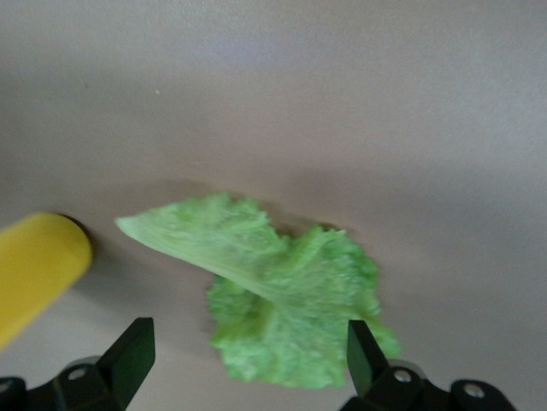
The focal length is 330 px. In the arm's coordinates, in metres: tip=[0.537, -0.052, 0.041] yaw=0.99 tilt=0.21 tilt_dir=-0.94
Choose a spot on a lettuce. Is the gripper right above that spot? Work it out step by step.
Lettuce: pixel (284, 297)
Where the gripper would land: (260, 295)
Error right in the image: about 0.015 m
Error up in the image: about 0.005 m
Image right, in the arm's axes = (cos(yaw), sin(yaw)) = (cos(0.99), sin(0.99)) = (0.549, 0.836)
Image up, in the arm's axes = (-sin(yaw), cos(yaw)) = (-0.836, 0.549)
Move = error right * image right + error up * image up = 0.015 * (0.549, 0.836) + 0.005 * (-0.836, 0.549) = (0.004, 0.015) m
Goal = tip + move = (0.537, -0.052) + (0.004, 0.015) = (0.541, -0.037) m
Length of the move = sqrt(0.004^2 + 0.015^2) = 0.016 m
Lined up (within 0.02 m)? 0.016 < 0.02, so yes
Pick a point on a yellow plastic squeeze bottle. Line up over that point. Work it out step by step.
Yellow plastic squeeze bottle: pixel (46, 253)
Where the gripper would land: (260, 295)
Error right in the image: about -0.112 m
Error up in the image: about 0.032 m
Image right, in the arm's axes = (cos(yaw), sin(yaw)) = (cos(0.99), sin(0.99)) = (0.549, 0.836)
Image up, in the arm's axes = (-sin(yaw), cos(yaw)) = (-0.836, 0.549)
Move = error right * image right + error up * image up = -0.112 * (0.549, 0.836) + 0.032 * (-0.836, 0.549) = (-0.088, -0.076) m
Goal = tip + move = (0.537, -0.052) + (-0.088, -0.076) = (0.449, -0.128) m
Length of the move = sqrt((-0.088)^2 + (-0.076)^2) = 0.116 m
Lined up before the move (within 0.02 m)? 0.116 >= 0.02, so no
